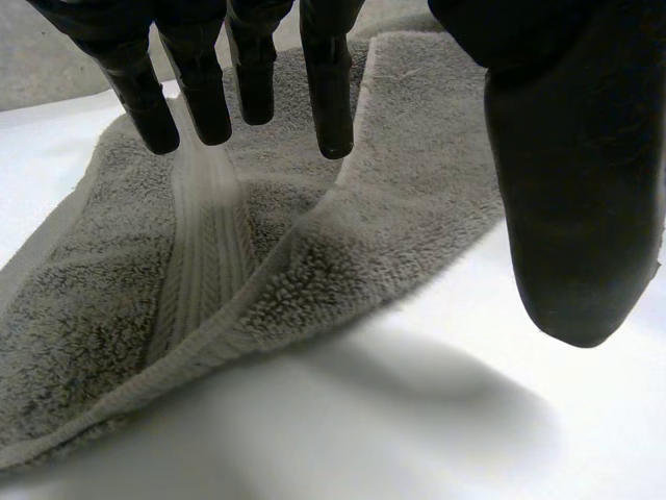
* **real distance the surface at (39,21) to the surface at (50,100):** 102 mm
* **the surface at (39,21) z distance from camera:** 554 mm
* **lens-to-surface at (50,100) distance:** 593 mm
